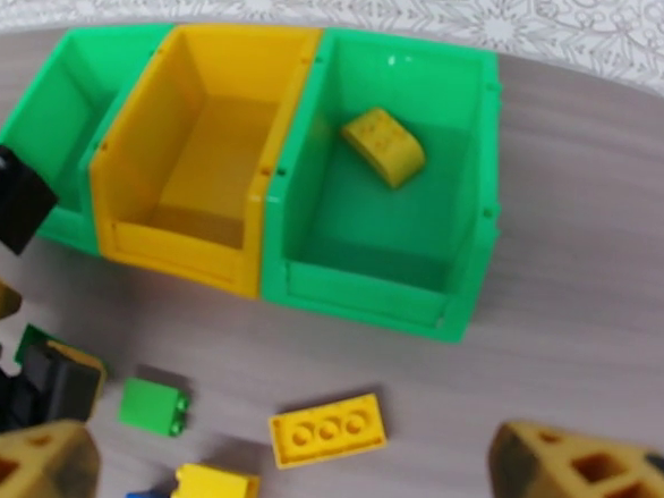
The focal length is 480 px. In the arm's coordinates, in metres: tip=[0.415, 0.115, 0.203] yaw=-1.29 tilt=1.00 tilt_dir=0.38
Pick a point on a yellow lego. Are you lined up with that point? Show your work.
Yellow lego: at (338, 429)
Going straight down, the gripper lands at: (355, 459)
Error right in the image ≈ -0.009 m
Error up in the image ≈ 0.018 m
Image right, in the arm's axes = (cos(yaw), sin(yaw)) = (cos(-1.29), sin(-1.29)) = (0.277, -0.961)
Image up, in the arm's axes = (-sin(yaw), cos(yaw)) = (0.961, 0.277)
Move = error right × image right + error up × image up = -0.009 × (0.277, -0.961) + 0.018 × (0.961, 0.277) = (0.015, 0.014) m
New position = tip + move = (0.415, 0.115) + (0.015, 0.014) = (0.430, 0.129) m
Distance to move = √(0.015² + 0.014²) = 0.021 m
Lined up (within 0.02 m)? 0.021 ≥ 0.02, so no
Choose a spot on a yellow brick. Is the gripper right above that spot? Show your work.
Yellow brick: at (376, 135)
Going straight down, the gripper lands at: (355, 459)
Error right in the image ≈ 0.027 m
Error up in the image ≈ 0.212 m
Image right, in the arm's axes = (cos(yaw), sin(yaw)) = (cos(-1.29), sin(-1.29)) = (0.277, -0.961)
Image up, in the arm's axes = (-sin(yaw), cos(yaw)) = (0.961, 0.277)
Move = error right × image right + error up × image up = 0.027 × (0.277, -0.961) + 0.212 × (0.961, 0.277) = (0.211, 0.033) m
New position = tip + move = (0.415, 0.115) + (0.211, 0.033) = (0.626, 0.148) m
Distance to move = √(0.211² + 0.033²) = 0.214 m
Lined up (within 0.02 m)? 0.214 ≥ 0.02, so no
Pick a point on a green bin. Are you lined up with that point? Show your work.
Green bin: at (360, 250)
Going straight down, the gripper lands at: (355, 459)
Error right in the image ≈ 0.009 m
Error up in the image ≈ 0.136 m
Image right, in the arm's axes = (cos(yaw), sin(yaw)) = (cos(-1.29), sin(-1.29)) = (0.277, -0.961)
Image up, in the arm's axes = (-sin(yaw), cos(yaw)) = (0.961, 0.277)
Move = error right × image right + error up × image up = 0.009 × (0.277, -0.961) + 0.136 × (0.961, 0.277) = (0.133, 0.029) m
New position = tip + move = (0.415, 0.115) + (0.133, 0.029) = (0.548, 0.144) m
Distance to move = √(0.133² + 0.029²) = 0.136 m
Lined up (within 0.02 m)? 0.136 ≥ 0.02, so no
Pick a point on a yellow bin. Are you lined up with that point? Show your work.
Yellow bin: at (184, 161)
Going straight down, the gripper lands at: (355, 459)
Error right in the image ≈ -0.123 m
Error up in the image ≈ 0.220 m
Image right, in the arm's axes = (cos(yaw), sin(yaw)) = (cos(-1.29), sin(-1.29)) = (0.277, -0.961)
Image up, in the arm's axes = (-sin(yaw), cos(yaw)) = (0.961, 0.277)
Move = error right × image right + error up × image up = -0.123 × (0.277, -0.961) + 0.220 × (0.961, 0.277) = (0.177, 0.179) m
New position = tip + move = (0.415, 0.115) + (0.177, 0.179) = (0.592, 0.294) m
Distance to move = √(0.177² + 0.179²) = 0.252 m
Lined up (within 0.02 m)? 0.252 ≥ 0.02, so no
